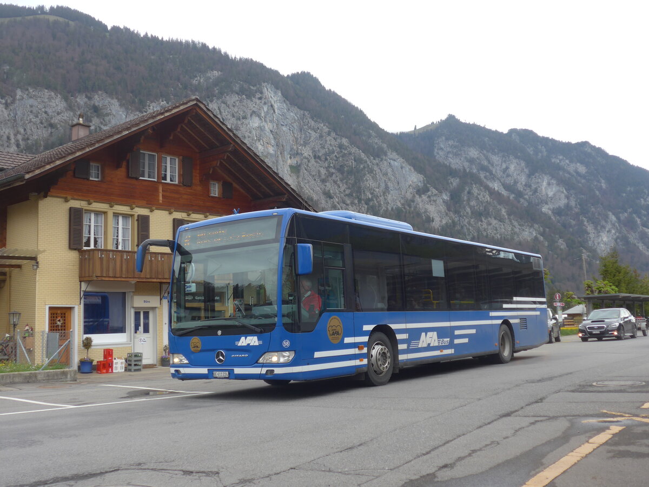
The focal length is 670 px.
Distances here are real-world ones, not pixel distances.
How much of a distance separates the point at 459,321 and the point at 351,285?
175 inches

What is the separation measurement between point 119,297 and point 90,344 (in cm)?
239

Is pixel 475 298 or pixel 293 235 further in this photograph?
pixel 475 298

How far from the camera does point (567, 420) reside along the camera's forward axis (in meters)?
7.81

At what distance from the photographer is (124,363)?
23.4 meters

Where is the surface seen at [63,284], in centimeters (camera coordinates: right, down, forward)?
(-896, 140, 2298)

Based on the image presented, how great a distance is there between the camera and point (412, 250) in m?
14.2

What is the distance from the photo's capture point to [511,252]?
1866 centimetres

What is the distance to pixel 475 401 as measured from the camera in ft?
31.8

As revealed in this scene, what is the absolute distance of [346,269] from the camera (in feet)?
39.5

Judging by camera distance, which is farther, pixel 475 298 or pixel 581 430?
pixel 475 298

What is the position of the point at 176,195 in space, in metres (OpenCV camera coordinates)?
(-5.95, -1.92, 26.84)

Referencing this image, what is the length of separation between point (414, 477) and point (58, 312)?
2032 cm

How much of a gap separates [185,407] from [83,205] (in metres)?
15.3

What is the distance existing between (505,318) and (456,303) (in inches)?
121

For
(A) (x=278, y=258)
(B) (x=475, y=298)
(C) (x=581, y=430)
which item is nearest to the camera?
(C) (x=581, y=430)

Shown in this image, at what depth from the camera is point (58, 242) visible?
22.9 m

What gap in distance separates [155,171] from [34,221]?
5.41 metres

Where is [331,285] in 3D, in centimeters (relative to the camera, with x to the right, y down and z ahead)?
(12, 72, 1155)

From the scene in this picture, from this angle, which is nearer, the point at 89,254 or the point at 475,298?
the point at 475,298

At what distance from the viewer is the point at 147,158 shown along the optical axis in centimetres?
2639

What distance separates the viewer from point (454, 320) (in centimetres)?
1525

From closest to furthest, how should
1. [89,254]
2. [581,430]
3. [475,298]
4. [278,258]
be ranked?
[581,430] < [278,258] < [475,298] < [89,254]
